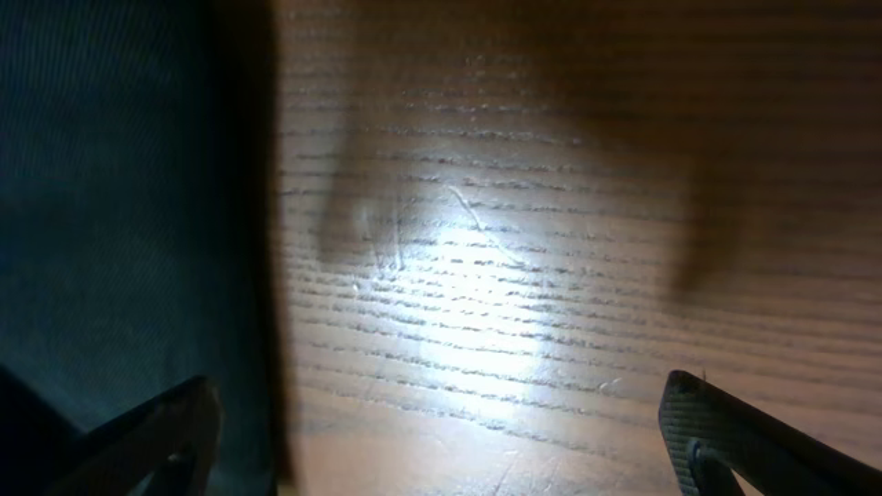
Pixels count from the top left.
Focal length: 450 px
gripper tip distance to the dark blue garment at (130, 314): 4 inches
